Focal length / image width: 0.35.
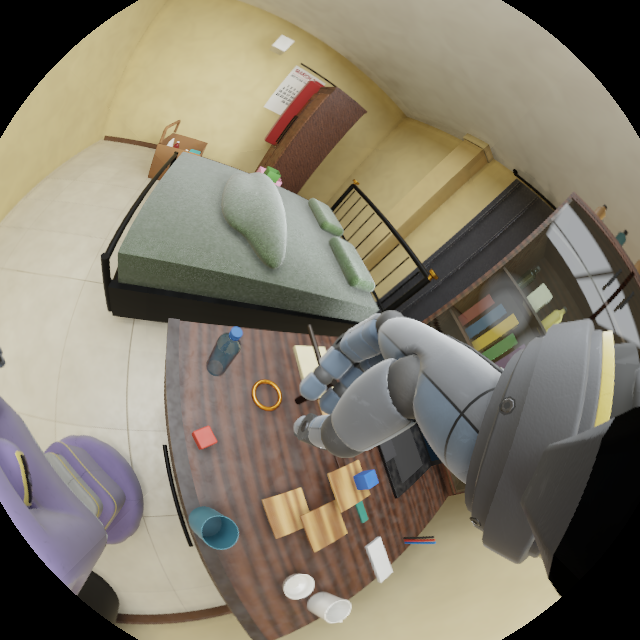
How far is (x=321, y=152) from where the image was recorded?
8.535ft

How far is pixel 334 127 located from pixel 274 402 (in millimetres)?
3387

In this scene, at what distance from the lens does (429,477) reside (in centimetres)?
89.6

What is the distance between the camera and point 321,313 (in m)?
1.797

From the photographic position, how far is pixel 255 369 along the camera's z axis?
71.9 centimetres

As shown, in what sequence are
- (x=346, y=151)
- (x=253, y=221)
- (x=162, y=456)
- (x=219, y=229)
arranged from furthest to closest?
(x=346, y=151), (x=253, y=221), (x=219, y=229), (x=162, y=456)

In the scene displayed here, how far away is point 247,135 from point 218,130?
535mm

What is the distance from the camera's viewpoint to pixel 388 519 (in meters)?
0.619

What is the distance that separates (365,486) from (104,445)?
115.7cm

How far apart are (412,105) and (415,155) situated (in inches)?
39.75

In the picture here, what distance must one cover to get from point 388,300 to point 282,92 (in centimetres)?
386.3

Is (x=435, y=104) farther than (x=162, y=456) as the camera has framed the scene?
Yes

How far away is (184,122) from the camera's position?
2.122 metres

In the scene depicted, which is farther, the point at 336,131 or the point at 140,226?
the point at 336,131

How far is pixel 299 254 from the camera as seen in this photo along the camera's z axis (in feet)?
5.662

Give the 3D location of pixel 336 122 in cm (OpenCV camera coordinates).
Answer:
(22.9, -274.4, 221.3)

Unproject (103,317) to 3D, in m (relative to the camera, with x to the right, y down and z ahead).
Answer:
(-1.438, -0.017, 0.972)

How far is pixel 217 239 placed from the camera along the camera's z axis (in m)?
1.231

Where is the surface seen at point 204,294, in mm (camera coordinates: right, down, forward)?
(-696, -154, 1206)

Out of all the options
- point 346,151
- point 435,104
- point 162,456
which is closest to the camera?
point 162,456

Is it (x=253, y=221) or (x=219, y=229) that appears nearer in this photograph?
(x=219, y=229)

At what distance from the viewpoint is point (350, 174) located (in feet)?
13.299

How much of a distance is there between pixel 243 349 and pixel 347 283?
1.385 m
